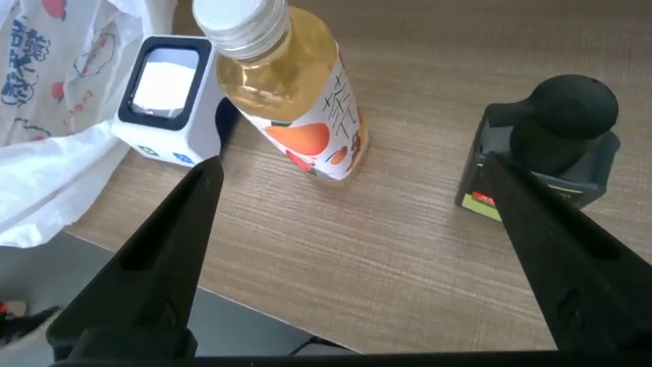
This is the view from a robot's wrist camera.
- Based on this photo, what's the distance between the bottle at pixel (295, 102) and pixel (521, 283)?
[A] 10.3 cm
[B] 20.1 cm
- B
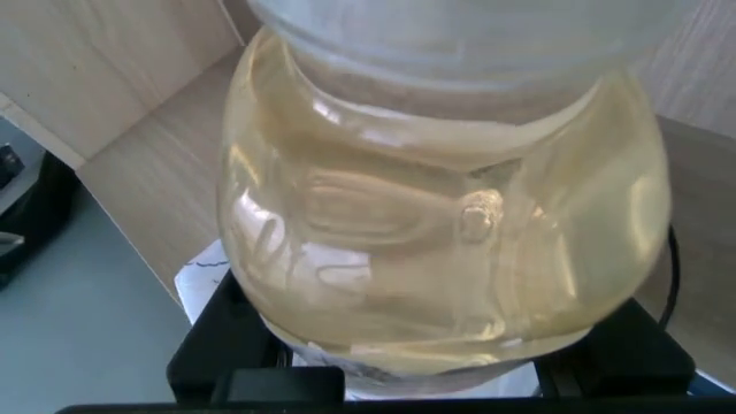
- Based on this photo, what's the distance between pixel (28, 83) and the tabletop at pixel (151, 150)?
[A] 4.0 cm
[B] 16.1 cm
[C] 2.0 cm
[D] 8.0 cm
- B
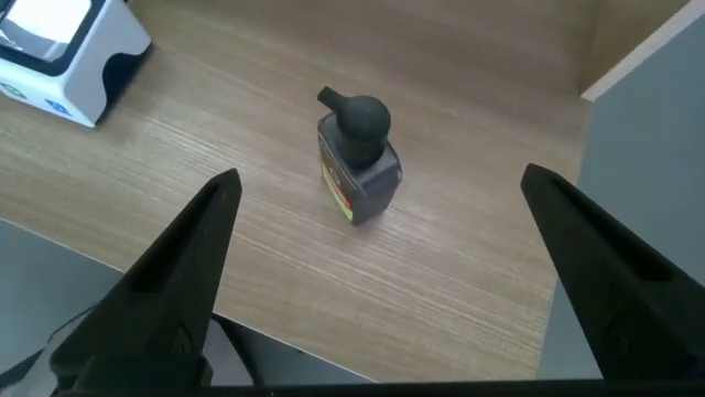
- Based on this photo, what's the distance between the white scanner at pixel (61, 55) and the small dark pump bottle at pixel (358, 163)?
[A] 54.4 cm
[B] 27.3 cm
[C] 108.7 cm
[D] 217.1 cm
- B
